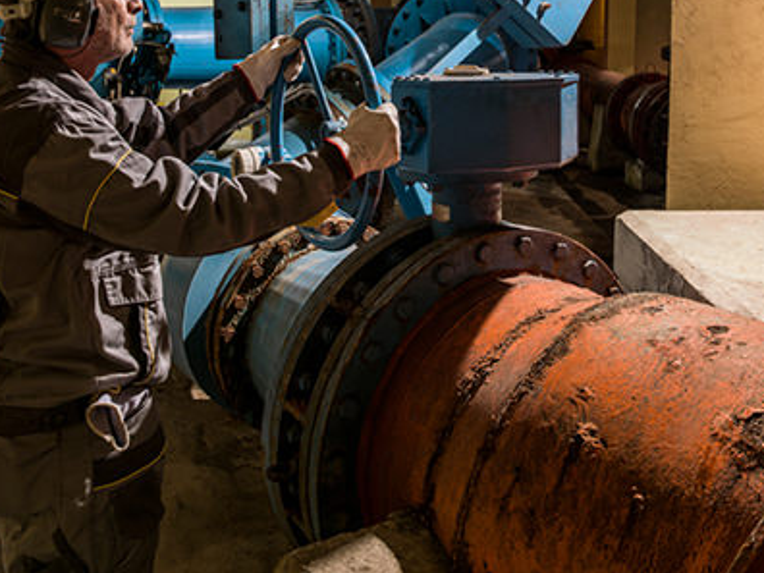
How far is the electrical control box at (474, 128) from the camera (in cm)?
147.4
